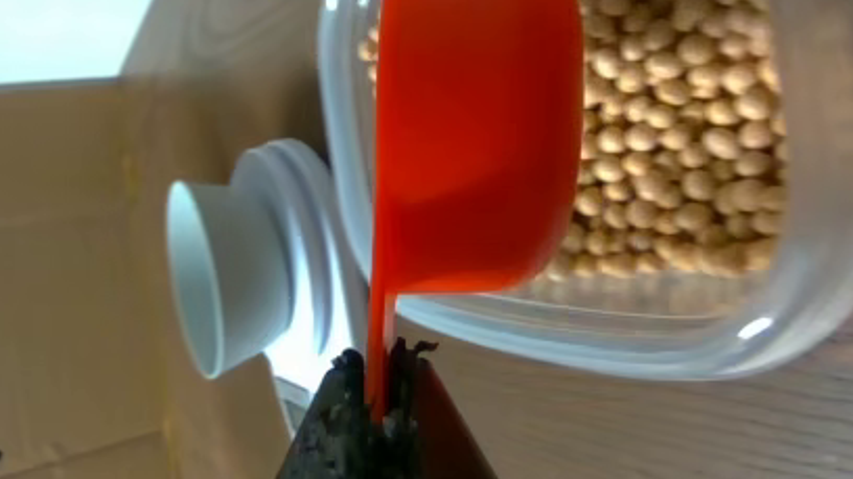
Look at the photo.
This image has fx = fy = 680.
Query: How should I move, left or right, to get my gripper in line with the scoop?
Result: Right.
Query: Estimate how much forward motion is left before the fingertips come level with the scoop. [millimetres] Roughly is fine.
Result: 22 mm.
